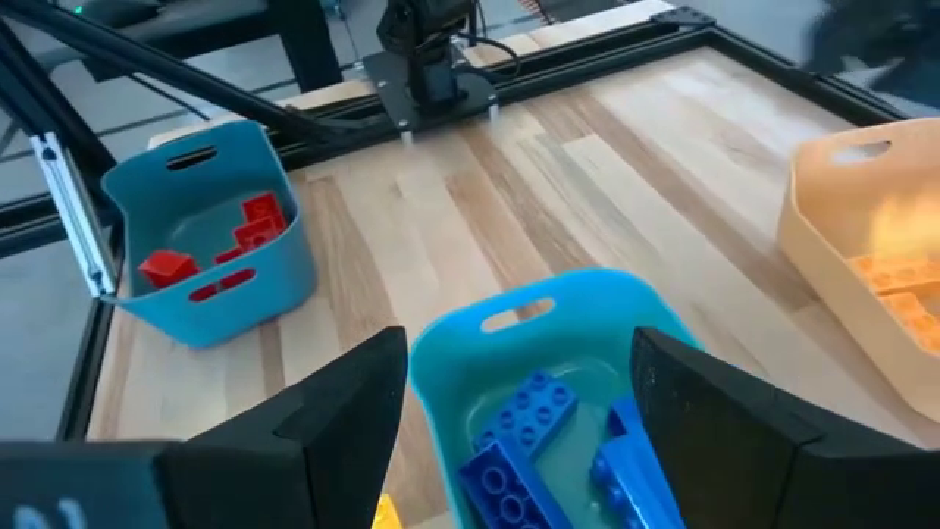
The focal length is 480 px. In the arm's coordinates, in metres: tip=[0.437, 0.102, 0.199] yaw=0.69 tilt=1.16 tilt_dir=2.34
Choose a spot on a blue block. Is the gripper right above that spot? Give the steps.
Blue block: at (530, 419)
Where the gripper would land: below the image
Error right in the image ≈ -0.010 m
Error up in the image ≈ 0.073 m
Image right, in the arm's axes = (cos(yaw), sin(yaw)) = (cos(0.69), sin(0.69)) = (0.771, 0.637)
Image up, in the arm's axes = (-sin(yaw), cos(yaw)) = (-0.637, 0.771)
Move = error right × image right + error up × image up = -0.010 × (0.771, 0.637) + 0.073 × (-0.637, 0.771) = (-0.054, 0.050) m
Goal = tip + move = (0.437, 0.102) + (-0.054, 0.050) = (0.383, 0.152) m
Distance to move = √((-0.054)² + 0.050²) = 0.074 m
Lined up (within 0.02 m)? 0.074 ≥ 0.02, so no
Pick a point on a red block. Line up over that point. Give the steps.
Red block: at (168, 266)
Where the gripper would land: below the image
Error right in the image ≈ -0.275 m
Error up in the image ≈ 0.192 m
Image right, in the arm's axes = (cos(yaw), sin(yaw)) = (cos(0.69), sin(0.69)) = (0.771, 0.637)
Image up, in the arm's axes = (-sin(yaw), cos(yaw)) = (-0.637, 0.771)
Move = error right × image right + error up × image up = -0.275 × (0.771, 0.637) + 0.192 × (-0.637, 0.771) = (-0.334, -0.027) m
Goal = tip + move = (0.437, 0.102) + (-0.334, -0.027) = (0.103, 0.075) m
Distance to move = √((-0.334)² + (-0.027)²) = 0.335 m
Lined up to begin with (within 0.02 m)? 0.335 ≥ 0.02, so no
